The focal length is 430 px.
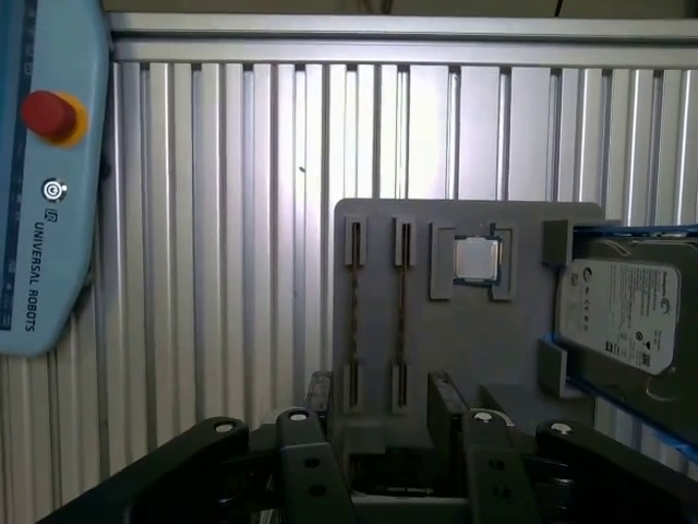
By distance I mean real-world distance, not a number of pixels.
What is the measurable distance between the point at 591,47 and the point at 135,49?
1.143ft

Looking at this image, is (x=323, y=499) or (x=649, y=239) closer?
(x=323, y=499)

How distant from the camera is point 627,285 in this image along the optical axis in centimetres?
24.8

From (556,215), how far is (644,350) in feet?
0.416

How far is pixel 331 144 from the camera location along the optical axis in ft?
1.091

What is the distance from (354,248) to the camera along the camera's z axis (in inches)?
12.53

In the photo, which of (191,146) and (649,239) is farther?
(191,146)

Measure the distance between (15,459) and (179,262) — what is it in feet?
0.703

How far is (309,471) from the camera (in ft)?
0.284

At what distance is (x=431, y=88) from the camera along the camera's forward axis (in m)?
0.329

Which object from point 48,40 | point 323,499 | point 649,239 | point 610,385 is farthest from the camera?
point 48,40

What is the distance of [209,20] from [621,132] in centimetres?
32.6

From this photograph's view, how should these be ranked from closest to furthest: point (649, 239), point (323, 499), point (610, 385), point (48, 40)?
point (323, 499), point (649, 239), point (610, 385), point (48, 40)

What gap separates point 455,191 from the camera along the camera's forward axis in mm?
334

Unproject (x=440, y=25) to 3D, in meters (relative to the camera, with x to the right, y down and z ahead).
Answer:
(0.068, -0.182, 0.322)

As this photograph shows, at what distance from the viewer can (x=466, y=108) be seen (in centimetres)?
33.0

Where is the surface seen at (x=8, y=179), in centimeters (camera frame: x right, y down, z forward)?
(-24.3, -6.2, 30.3)

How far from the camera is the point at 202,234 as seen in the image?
1.110ft

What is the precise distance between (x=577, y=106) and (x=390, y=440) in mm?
298

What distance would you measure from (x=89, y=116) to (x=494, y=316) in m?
0.329

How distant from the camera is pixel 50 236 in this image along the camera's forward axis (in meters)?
0.305

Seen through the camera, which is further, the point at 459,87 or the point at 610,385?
the point at 459,87

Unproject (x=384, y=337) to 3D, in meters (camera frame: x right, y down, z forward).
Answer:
(0.027, 0.055, 0.334)
